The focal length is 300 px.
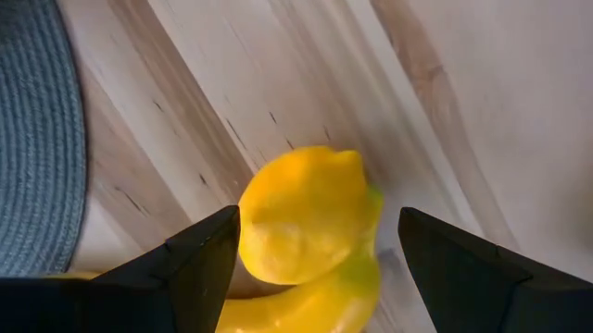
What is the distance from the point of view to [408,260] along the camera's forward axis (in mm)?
100

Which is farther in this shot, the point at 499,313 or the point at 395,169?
the point at 395,169

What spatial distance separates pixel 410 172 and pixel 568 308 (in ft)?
0.34

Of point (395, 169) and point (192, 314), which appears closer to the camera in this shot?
point (192, 314)

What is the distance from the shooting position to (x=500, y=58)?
0.13 metres

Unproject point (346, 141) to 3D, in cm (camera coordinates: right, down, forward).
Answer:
(2.3, -1.3, 14.7)

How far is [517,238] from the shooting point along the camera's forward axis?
0.15m

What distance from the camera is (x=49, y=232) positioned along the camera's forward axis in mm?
169

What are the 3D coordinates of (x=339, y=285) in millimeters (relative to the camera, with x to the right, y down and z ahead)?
(18, 51, 131)

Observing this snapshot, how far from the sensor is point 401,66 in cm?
13.8

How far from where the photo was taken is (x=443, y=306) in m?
0.08

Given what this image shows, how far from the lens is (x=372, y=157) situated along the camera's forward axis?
0.15 metres

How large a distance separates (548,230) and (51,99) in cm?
26.1

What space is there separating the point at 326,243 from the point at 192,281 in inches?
2.34

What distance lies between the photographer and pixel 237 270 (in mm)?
166

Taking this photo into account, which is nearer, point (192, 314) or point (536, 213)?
point (192, 314)

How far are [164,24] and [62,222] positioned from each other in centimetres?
12.3

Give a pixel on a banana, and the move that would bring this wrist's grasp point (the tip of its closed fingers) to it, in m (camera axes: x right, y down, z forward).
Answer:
(306, 301), offset (-0.006, 0.042, 0.028)

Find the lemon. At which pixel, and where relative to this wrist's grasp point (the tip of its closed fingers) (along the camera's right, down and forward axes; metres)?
(301, 213), offset (-0.009, -0.003, 0.004)
